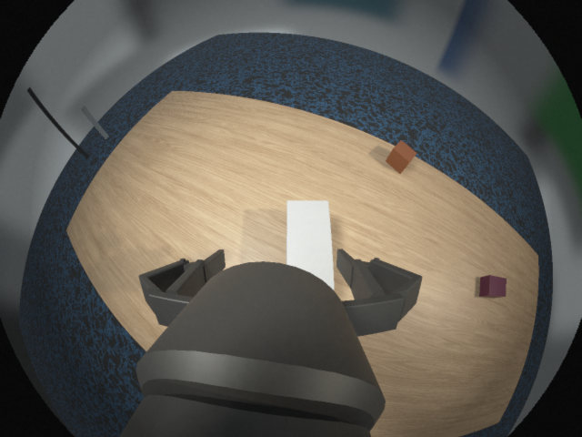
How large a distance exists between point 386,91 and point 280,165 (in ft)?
8.25

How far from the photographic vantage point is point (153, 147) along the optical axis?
0.41 metres

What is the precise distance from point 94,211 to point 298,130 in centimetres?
61.1

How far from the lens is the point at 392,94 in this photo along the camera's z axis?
1882 mm

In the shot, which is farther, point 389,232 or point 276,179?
point 276,179

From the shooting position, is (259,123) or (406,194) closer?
(406,194)

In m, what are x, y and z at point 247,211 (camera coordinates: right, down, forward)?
(-0.077, -0.012, 0.333)

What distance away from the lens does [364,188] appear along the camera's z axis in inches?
13.87

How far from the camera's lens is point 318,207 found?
0.841 feet

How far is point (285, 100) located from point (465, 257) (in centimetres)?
198.3

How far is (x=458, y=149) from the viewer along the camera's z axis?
5.110 ft

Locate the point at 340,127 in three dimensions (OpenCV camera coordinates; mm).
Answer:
(121, -222, 418)

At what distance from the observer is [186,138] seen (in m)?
0.41

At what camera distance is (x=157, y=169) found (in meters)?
0.38

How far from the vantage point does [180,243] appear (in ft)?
1.02

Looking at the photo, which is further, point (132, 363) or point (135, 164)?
point (132, 363)

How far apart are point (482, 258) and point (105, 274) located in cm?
89.2
